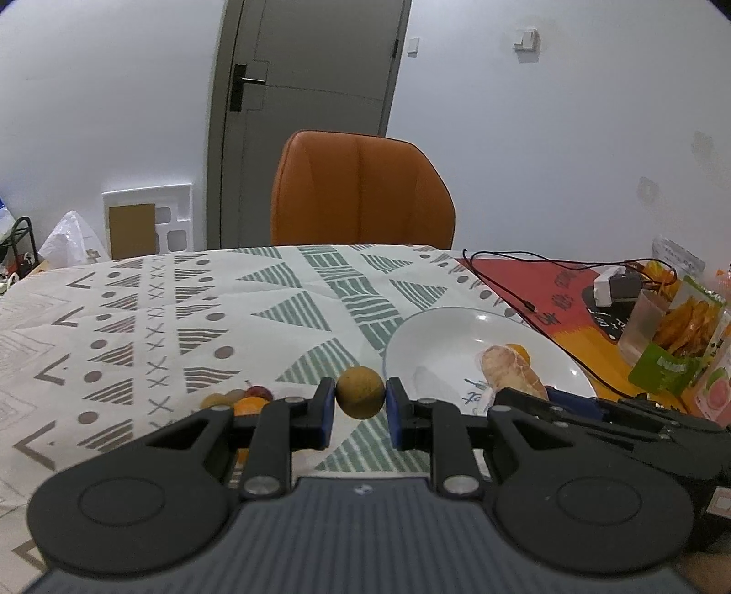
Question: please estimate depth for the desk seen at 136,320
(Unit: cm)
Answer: 29.0

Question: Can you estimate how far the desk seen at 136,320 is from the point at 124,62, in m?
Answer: 1.488

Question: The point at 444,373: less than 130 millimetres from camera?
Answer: no

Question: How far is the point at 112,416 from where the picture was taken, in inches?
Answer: 7.6

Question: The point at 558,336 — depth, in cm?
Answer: 41.5

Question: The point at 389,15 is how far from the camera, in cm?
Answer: 125.3

